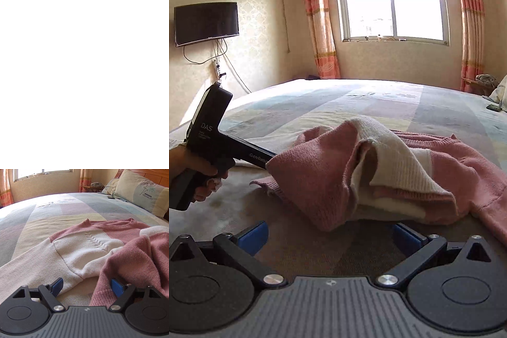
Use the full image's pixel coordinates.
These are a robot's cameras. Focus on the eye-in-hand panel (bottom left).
1. How far back from the lens is the patchwork bedspread located at (75, 206)?
583 mm.
2. how far is it the patchwork bedspread located at (75, 206) to the point at (78, 226)
338 mm.
3. checking depth order, the point at (78, 226) or the point at (92, 187) nearer the camera?
The point at (78, 226).
4. So which is further, the point at (62, 190) or the point at (121, 180)?
The point at (62, 190).
5. Which is further off, the point at (52, 187) or the point at (71, 297)?
The point at (52, 187).
6. Estimate the distance that separates the point at (60, 186) and the point at (121, 180).
1604 mm.
7. what depth is the point at (60, 186) at
1828 mm.
